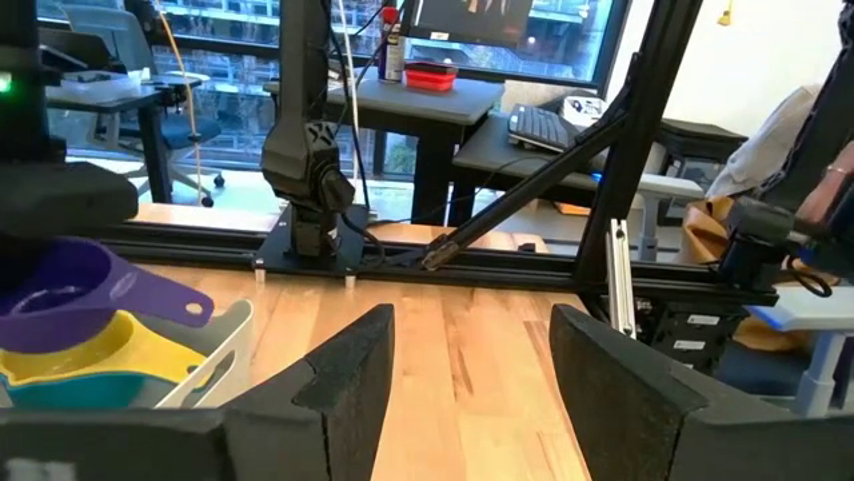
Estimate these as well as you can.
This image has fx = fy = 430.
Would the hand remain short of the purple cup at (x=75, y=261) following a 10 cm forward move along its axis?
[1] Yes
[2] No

1

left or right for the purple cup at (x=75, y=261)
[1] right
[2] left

2

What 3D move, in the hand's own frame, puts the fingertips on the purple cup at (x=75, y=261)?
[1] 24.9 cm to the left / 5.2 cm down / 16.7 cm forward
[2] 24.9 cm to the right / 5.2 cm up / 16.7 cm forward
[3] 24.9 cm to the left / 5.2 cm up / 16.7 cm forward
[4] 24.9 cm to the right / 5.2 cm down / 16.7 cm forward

1

